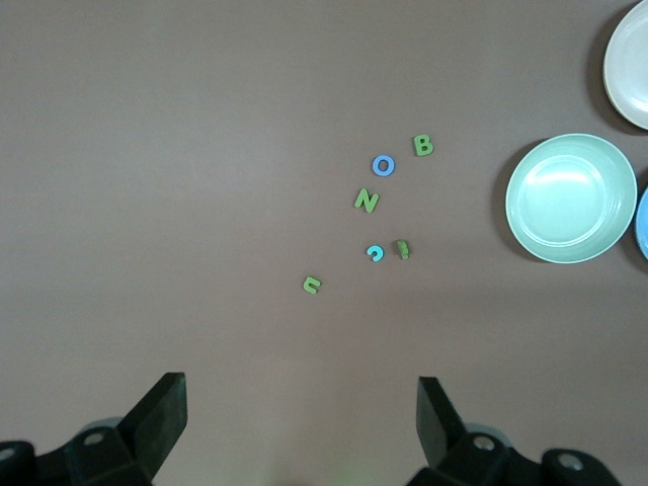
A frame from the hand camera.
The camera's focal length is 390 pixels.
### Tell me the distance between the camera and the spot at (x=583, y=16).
Close to 0.586 m.

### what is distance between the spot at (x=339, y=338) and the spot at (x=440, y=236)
That's roughly 0.239 m.

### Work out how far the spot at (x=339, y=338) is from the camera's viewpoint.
I'd estimate 0.666 m.

